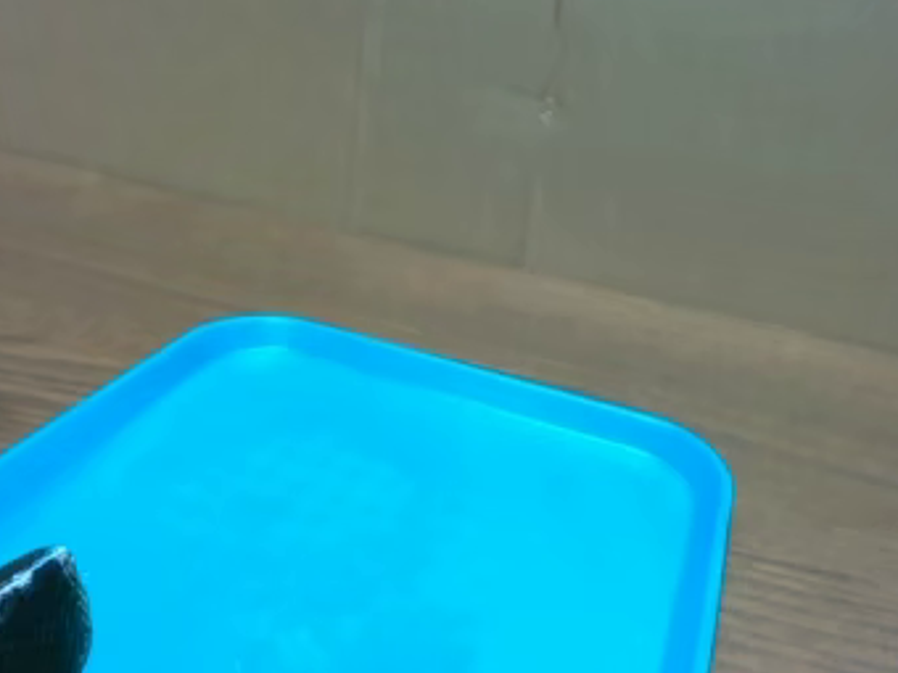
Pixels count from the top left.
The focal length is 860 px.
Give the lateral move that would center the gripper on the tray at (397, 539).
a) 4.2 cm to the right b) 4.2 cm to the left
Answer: b
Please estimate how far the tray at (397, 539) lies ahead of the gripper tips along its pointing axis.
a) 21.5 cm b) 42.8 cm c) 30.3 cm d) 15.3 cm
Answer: a
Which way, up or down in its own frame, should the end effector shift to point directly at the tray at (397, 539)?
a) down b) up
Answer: a
